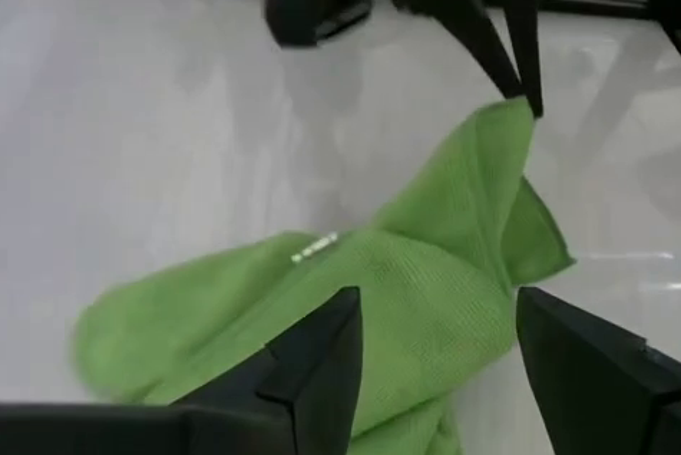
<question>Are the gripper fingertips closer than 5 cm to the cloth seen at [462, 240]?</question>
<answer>nope</answer>
